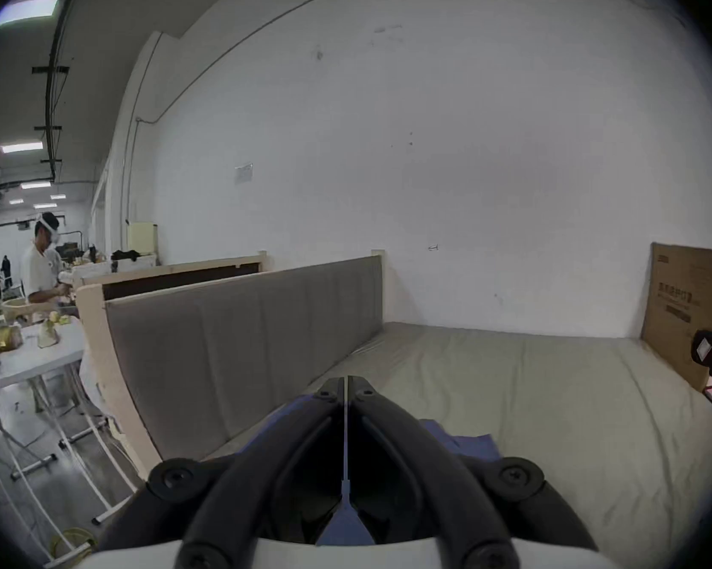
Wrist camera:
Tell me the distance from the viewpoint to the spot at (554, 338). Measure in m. It's about 0.877 m away.
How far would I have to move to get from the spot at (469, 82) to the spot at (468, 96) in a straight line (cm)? Looks like 9.9 cm.
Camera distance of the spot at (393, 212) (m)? 1.199 m, roughly.
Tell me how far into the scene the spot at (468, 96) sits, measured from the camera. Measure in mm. About 901 mm from the camera.
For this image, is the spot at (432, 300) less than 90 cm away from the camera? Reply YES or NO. NO.
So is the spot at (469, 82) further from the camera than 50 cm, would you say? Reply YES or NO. YES.
